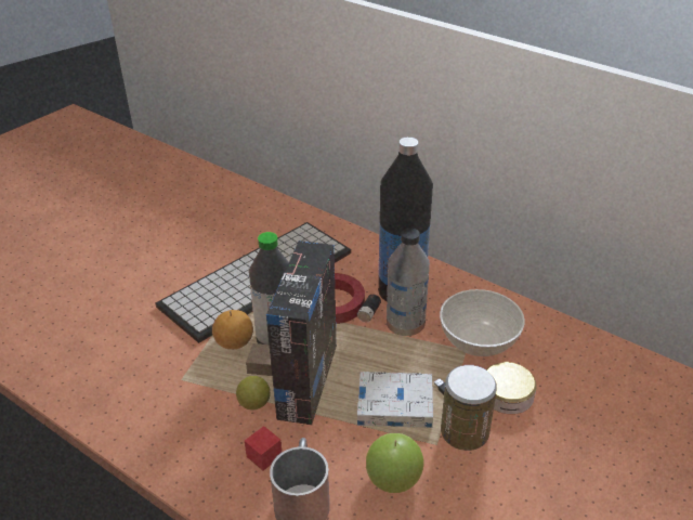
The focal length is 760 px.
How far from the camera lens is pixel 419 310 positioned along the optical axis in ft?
4.193

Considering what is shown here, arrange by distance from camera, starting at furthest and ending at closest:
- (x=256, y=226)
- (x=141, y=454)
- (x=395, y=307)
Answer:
(x=256, y=226) → (x=395, y=307) → (x=141, y=454)

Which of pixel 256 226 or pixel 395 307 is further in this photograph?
pixel 256 226

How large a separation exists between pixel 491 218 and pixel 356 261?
0.309 meters

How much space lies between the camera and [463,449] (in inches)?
43.53

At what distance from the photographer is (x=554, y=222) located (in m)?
1.472

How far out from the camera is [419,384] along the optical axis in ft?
3.885

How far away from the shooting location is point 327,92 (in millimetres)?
1673

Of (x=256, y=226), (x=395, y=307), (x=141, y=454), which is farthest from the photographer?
(x=256, y=226)

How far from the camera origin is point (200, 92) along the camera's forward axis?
1.943 meters

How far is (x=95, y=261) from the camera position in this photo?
58.30 inches

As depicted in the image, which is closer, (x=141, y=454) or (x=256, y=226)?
(x=141, y=454)

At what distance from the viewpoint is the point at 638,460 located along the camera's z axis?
109.2 cm

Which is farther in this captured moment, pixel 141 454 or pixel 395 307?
pixel 395 307

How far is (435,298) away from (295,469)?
0.466m

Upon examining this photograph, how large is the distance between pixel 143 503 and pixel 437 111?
123.8cm

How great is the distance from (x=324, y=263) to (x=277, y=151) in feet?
2.677

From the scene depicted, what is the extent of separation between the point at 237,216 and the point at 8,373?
0.542 meters

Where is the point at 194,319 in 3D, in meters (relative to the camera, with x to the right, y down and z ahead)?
(-0.261, 0.102, 1.323)

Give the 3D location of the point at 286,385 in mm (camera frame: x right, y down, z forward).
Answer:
(-87, 182, 1111)

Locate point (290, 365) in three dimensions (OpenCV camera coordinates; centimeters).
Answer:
(-7.9, 15.0, 108.3)

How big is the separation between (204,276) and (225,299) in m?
0.081

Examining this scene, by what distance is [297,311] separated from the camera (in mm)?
1036
